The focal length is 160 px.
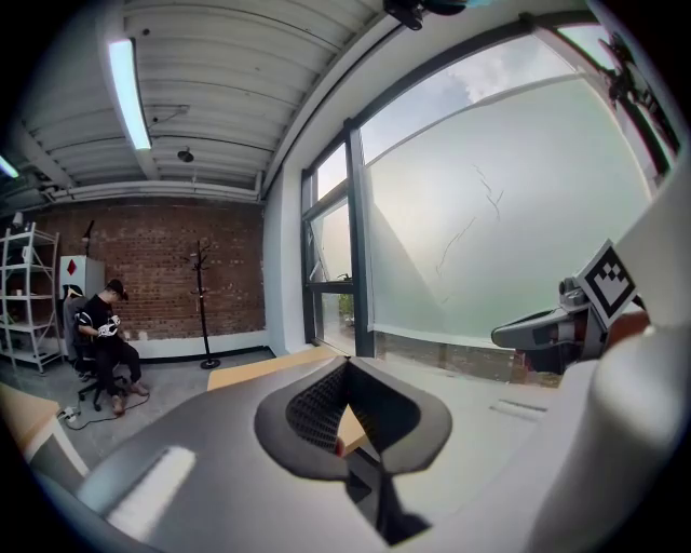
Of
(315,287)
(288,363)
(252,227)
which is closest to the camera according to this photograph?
(288,363)

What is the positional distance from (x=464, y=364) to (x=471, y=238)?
68.9 centimetres

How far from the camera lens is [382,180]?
1034 mm

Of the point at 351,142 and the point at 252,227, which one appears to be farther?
the point at 252,227

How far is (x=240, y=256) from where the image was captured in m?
2.341

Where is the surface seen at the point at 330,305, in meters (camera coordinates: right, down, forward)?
(-0.147, 0.327, 1.798)

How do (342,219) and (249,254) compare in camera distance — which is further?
(249,254)

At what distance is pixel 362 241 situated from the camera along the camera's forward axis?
111.1 cm

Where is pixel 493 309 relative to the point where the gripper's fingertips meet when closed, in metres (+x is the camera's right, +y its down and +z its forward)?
(0.657, 0.096, 0.456)

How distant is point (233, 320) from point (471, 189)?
10.057 ft

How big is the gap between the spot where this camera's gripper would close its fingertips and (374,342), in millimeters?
1139

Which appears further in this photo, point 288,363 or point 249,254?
point 249,254

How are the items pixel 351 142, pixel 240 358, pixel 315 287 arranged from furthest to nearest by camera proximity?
pixel 240 358
pixel 315 287
pixel 351 142

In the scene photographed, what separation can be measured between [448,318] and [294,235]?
167.1 cm

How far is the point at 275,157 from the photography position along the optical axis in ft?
5.513

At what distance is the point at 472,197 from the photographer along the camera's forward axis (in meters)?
0.614

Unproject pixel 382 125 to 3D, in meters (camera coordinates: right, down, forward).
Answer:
(0.307, -1.193, 1.004)

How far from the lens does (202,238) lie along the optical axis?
6.461 ft

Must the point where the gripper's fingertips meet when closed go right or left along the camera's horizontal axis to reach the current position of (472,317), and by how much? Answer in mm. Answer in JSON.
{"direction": "right", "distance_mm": 595}

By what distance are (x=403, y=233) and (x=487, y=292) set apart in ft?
1.822

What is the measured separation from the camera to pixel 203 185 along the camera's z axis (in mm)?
1648

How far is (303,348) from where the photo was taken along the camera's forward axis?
5.533 feet

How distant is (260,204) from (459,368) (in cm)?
331.3

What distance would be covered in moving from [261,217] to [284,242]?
131.3 cm

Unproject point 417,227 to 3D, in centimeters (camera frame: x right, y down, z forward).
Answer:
(41.5, -27.6, 86.1)

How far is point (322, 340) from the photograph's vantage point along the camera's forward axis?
72.02 inches

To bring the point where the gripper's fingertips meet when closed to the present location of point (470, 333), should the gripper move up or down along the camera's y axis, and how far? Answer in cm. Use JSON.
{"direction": "down", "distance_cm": 22.2}
